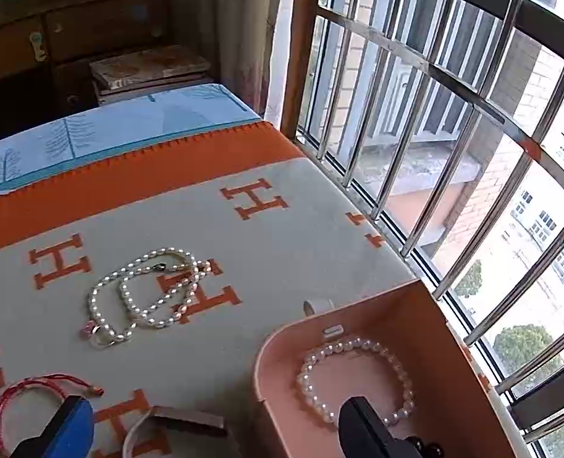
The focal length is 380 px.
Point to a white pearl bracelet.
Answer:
(356, 379)

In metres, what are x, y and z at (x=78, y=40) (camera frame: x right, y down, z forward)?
(-0.506, -0.543, 0.835)

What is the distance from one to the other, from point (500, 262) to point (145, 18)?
1.022 m

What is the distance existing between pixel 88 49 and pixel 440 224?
97.1cm

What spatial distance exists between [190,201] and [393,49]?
565mm

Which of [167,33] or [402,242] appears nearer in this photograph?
[402,242]

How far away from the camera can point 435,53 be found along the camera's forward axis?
23.40 inches

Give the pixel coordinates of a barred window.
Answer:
(523,132)

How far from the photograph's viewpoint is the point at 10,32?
0.705m

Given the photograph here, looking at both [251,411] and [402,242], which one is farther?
[402,242]

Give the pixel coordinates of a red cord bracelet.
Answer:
(29, 410)

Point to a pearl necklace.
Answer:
(146, 292)

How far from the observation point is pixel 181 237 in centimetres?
29.6

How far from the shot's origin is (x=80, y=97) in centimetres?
94.6

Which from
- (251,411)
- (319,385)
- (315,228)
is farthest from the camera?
(315,228)

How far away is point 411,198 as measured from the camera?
2.748 ft

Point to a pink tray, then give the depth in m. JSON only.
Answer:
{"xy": [270, 379], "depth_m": 0.213}

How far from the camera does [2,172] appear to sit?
1.089 feet

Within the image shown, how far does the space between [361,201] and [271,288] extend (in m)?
0.680

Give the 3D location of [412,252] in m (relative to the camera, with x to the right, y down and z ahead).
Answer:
(0.290, 0.041, 0.810)

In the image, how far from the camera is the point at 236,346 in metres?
0.237

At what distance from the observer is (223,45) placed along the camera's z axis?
2.359 ft
